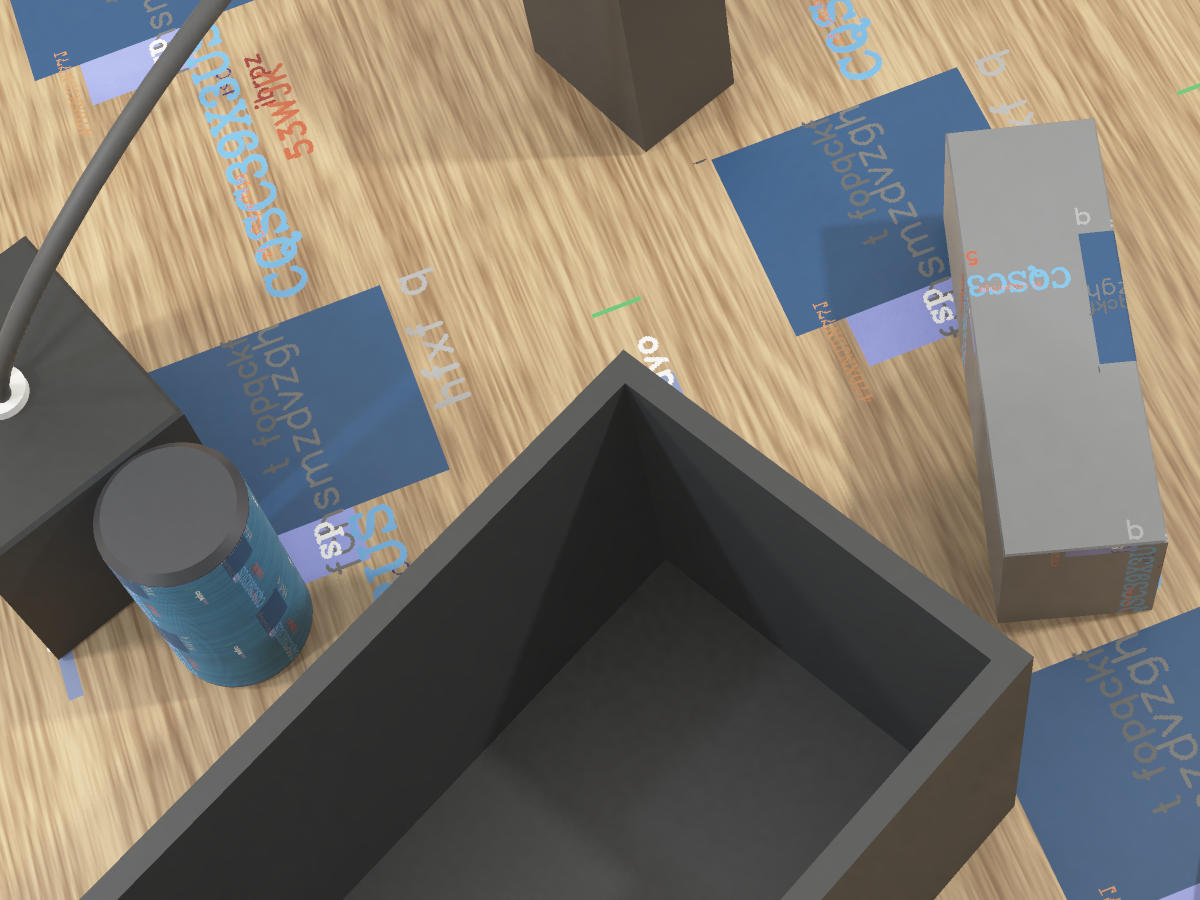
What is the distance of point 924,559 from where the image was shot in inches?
40.17

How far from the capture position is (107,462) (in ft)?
3.191

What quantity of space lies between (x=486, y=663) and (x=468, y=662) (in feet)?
0.054

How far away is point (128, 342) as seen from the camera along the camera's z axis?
1123 mm

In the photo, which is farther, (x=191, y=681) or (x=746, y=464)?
(x=191, y=681)

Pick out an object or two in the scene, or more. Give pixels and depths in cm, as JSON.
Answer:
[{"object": "can", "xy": [203, 563], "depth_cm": 92.6}]

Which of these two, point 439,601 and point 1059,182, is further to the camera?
point 1059,182

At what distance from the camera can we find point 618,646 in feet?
3.333

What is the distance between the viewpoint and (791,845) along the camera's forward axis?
3.167 feet

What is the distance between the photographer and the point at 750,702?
3.269ft

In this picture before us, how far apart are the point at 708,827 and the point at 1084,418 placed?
23.6 centimetres

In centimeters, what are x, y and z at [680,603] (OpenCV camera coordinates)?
(3.6, 6.9, 102.2)

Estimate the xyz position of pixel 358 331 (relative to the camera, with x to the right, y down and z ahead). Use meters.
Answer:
(-0.118, -0.058, 1.110)

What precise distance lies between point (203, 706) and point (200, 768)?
29 millimetres

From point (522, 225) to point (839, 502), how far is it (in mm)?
218

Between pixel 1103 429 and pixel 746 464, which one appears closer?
pixel 746 464

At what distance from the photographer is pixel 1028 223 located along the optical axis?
100.8 cm

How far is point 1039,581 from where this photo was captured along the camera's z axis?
0.963 meters
